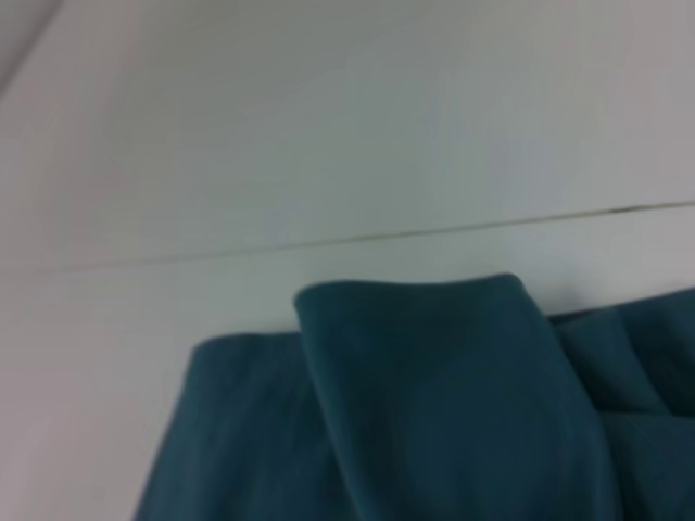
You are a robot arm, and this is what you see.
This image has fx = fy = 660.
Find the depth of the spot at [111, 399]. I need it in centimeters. 39.9 centimeters
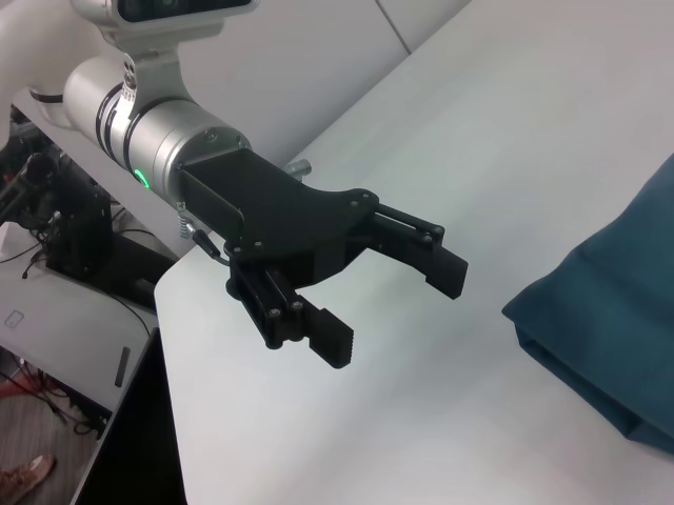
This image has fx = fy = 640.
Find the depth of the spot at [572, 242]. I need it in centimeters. 40.8 centimeters
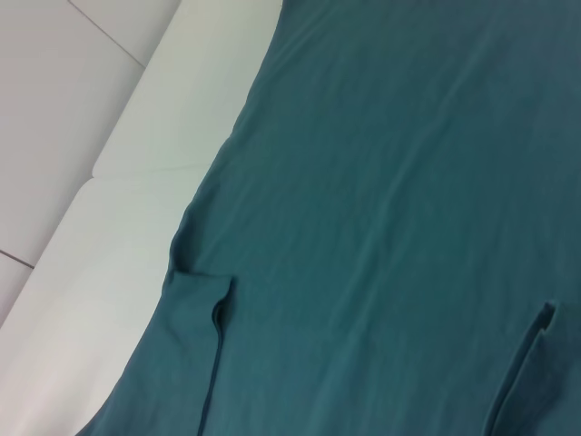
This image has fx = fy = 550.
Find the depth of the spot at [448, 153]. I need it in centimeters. 43.3 centimeters
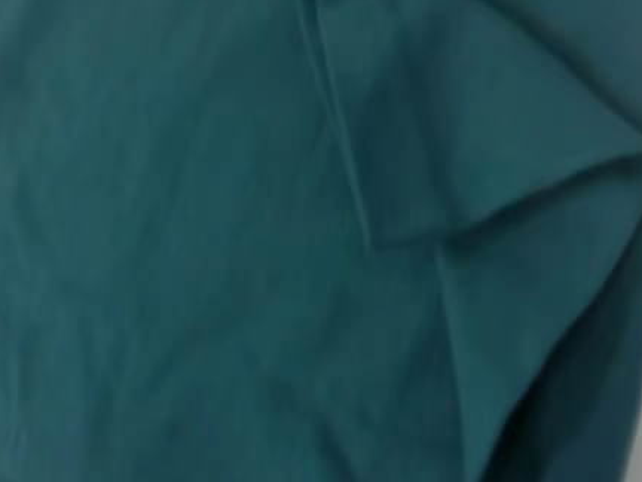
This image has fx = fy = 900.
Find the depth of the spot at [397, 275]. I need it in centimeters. 23.9 centimeters
